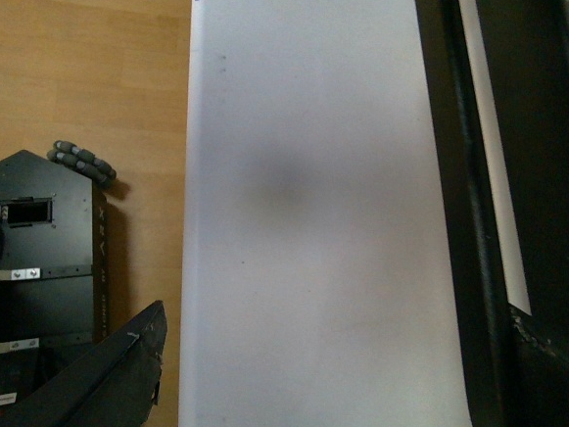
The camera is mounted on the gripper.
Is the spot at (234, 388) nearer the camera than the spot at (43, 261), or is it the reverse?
The spot at (234, 388)
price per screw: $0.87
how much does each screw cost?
$0.87 each
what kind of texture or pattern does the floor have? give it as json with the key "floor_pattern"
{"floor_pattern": "wood grain"}
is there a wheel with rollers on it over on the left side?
yes, there is
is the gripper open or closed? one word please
open
